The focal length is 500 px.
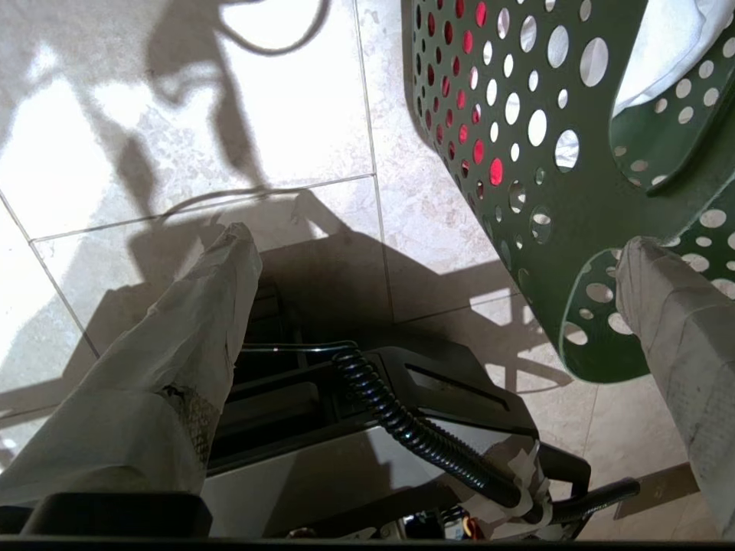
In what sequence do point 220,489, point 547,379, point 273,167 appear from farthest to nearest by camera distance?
point 547,379
point 273,167
point 220,489

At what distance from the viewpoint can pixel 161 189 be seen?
510 mm

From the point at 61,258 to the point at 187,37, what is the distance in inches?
9.83

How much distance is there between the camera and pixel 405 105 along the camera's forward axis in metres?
0.536

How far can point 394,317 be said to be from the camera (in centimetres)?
67.5

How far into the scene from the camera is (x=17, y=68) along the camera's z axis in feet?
1.406

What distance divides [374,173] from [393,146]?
0.038 metres

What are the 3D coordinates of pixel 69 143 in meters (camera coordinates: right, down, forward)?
(-0.270, -0.120, 0.466)

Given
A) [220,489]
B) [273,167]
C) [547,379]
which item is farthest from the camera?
[547,379]

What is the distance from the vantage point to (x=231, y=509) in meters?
0.394

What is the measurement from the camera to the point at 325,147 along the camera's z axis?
0.544 m

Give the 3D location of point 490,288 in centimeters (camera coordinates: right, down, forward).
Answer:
(17.2, 1.7, 68.8)

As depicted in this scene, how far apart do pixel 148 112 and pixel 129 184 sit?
0.242 feet

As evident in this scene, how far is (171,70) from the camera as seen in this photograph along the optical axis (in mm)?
463

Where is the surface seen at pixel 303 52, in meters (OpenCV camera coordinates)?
(-0.062, -0.217, 0.490)

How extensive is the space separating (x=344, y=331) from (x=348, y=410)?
10.08 inches

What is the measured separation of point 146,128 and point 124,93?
34mm

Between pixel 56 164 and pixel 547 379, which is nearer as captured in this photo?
pixel 56 164

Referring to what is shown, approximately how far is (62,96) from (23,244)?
14.9cm

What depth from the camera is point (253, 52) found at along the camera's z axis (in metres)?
0.476

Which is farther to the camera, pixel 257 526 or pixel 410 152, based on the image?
pixel 410 152

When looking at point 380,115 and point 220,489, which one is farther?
point 380,115

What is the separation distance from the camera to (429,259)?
643 millimetres
